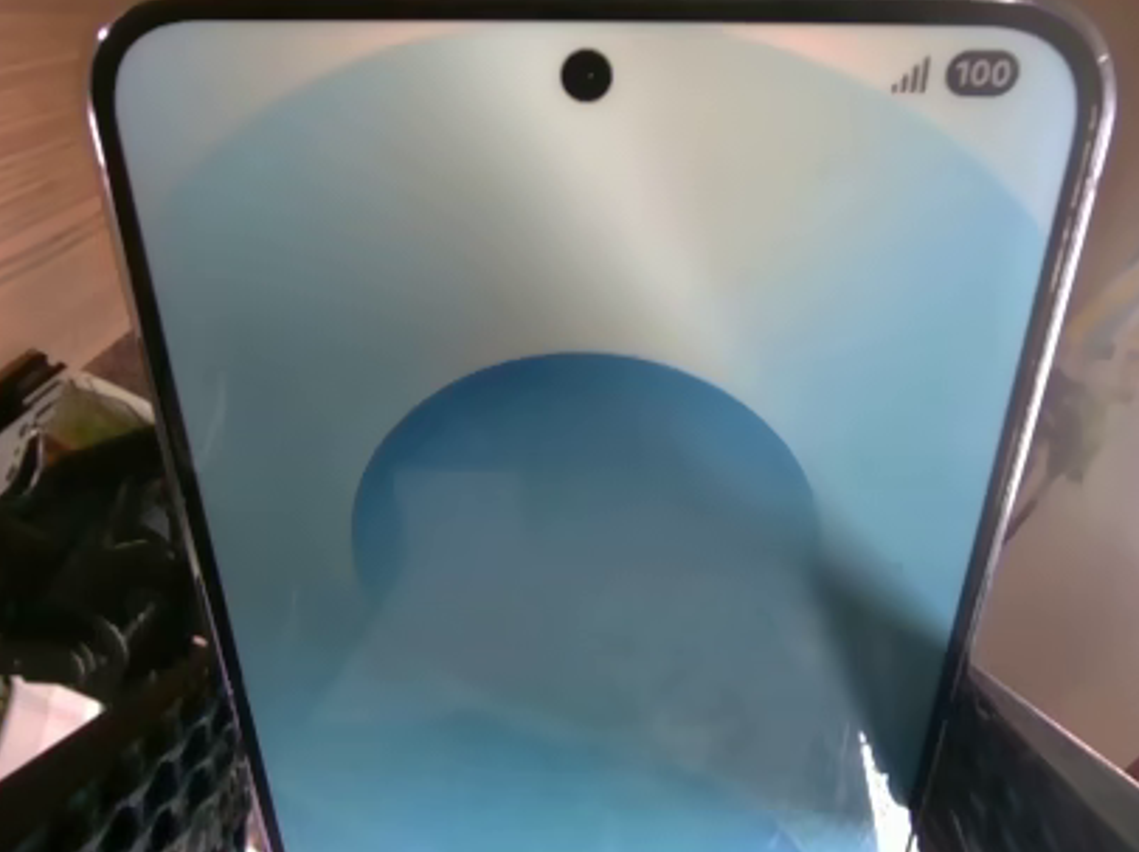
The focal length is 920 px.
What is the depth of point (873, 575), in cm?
7.9
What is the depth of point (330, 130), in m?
0.064
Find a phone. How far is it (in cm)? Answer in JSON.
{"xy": [603, 257], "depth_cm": 6.8}
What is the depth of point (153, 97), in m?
0.063
